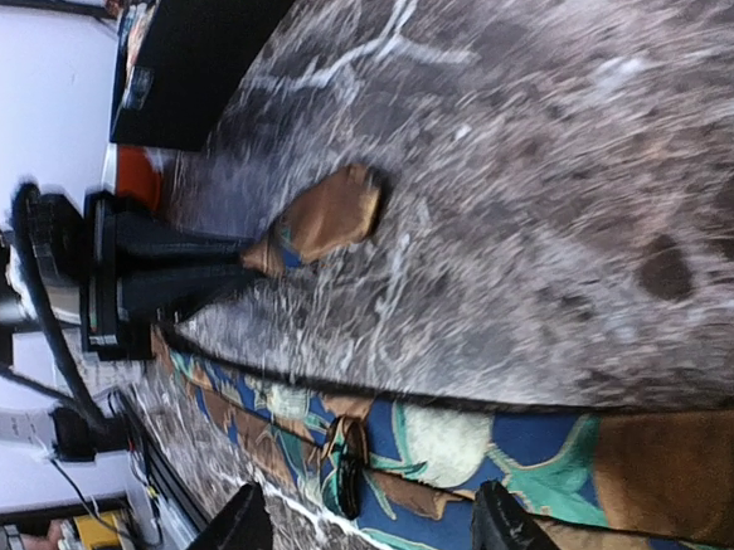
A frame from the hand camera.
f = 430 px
Depth estimate for the spot at <395, 281>, please. A rough figure will do.
Answer:
16 cm or so.
Check if the spot at <218, 320> is closer to camera than the spot at <453, 438>. True or false?
Answer:
false
Which sits in front relative to the camera, the spot at <724, 268> or the spot at <35, 78>?
Answer:
It looks like the spot at <724, 268> is nearer.
Which is closer to where the photo was taken from, the spot at <667, 374> or the spot at <27, 272>?
Answer:
The spot at <667, 374>, by the look of it.
